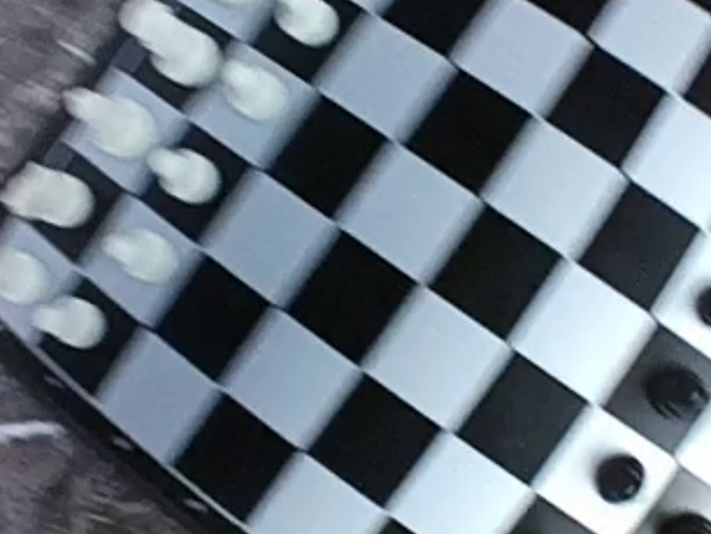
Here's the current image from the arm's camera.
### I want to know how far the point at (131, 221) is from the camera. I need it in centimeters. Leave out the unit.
25.7

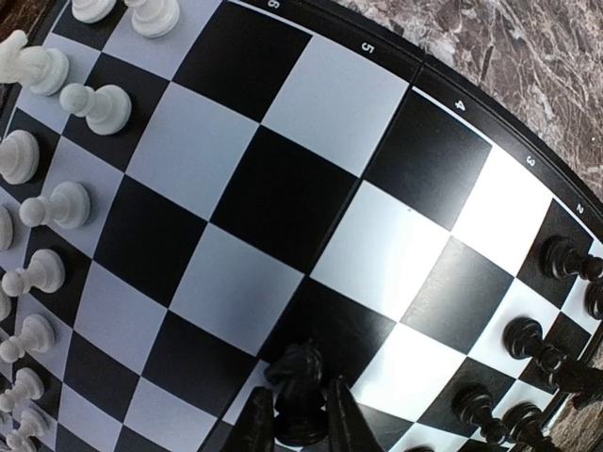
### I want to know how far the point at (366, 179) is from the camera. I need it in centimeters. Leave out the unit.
8.9

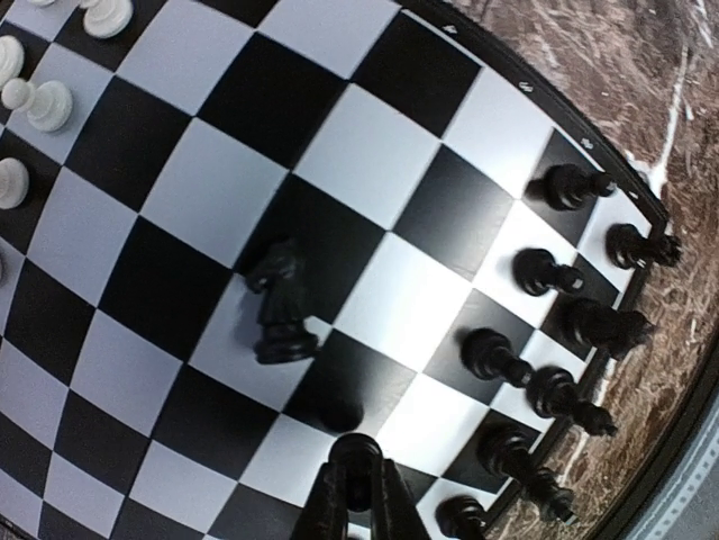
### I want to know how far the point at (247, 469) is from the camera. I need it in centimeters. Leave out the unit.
11.2

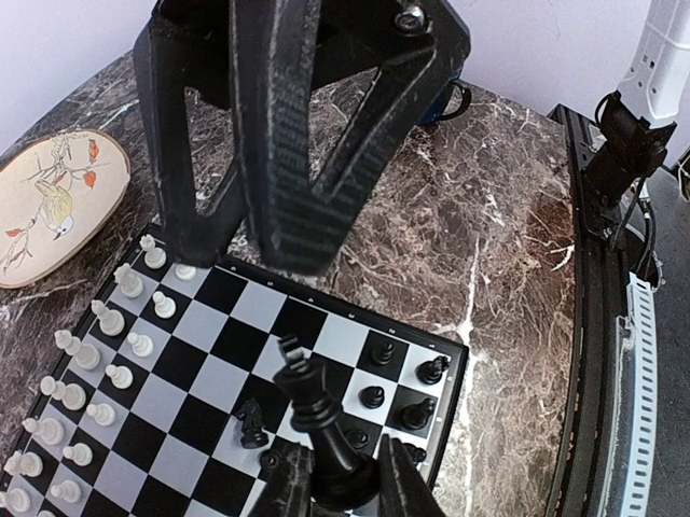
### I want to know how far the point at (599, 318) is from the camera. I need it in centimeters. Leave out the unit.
30.6

